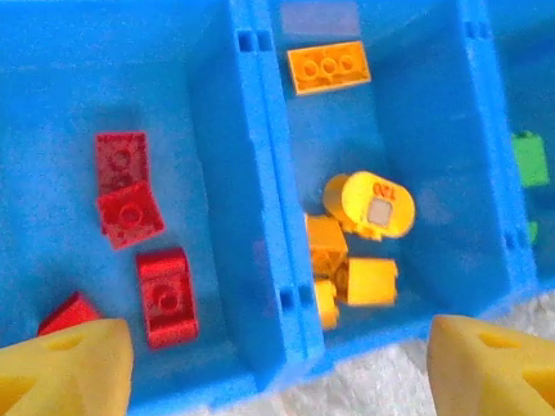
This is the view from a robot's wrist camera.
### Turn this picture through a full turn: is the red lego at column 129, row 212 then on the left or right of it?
Left

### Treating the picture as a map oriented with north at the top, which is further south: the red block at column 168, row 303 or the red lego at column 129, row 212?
The red block

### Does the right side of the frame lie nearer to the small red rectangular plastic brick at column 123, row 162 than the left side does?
No

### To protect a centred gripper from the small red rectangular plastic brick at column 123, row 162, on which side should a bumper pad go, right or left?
Left

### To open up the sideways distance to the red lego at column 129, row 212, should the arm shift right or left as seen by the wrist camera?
Right

